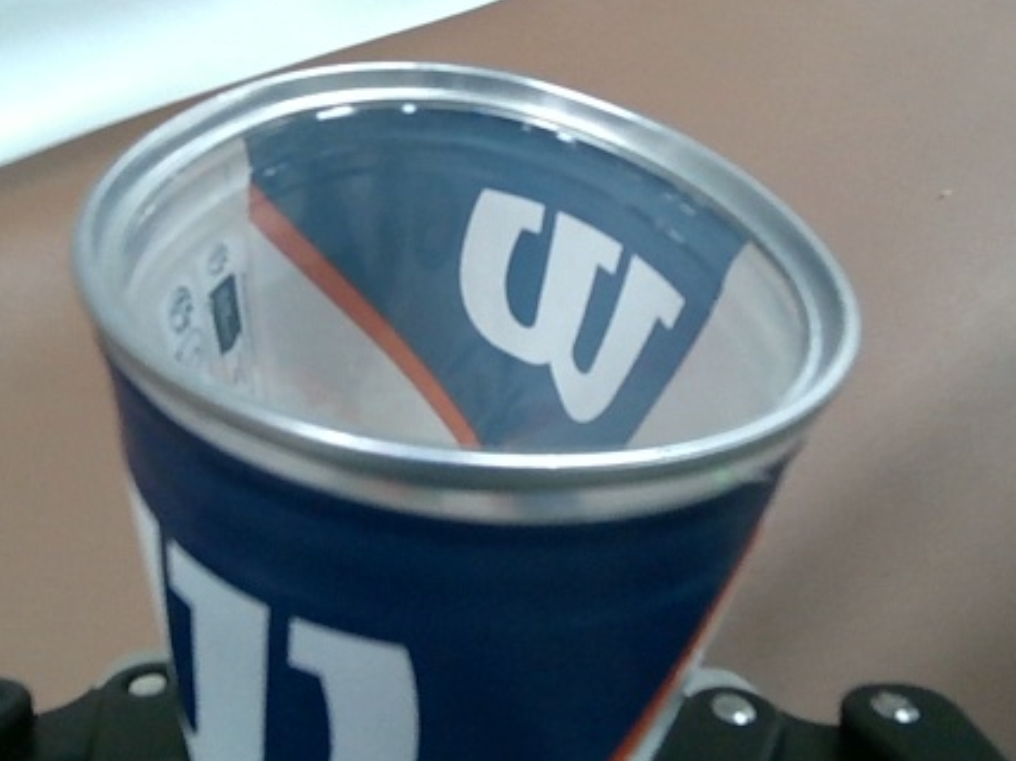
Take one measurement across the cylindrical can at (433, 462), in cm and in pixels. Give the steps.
Physical size ~ 6.5 cm
Endpoints: (129, 462), (786, 462)
Apparent size = 786 - 129 = 657 px
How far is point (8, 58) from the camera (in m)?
0.491
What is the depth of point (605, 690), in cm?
8.7
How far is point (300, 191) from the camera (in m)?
0.132
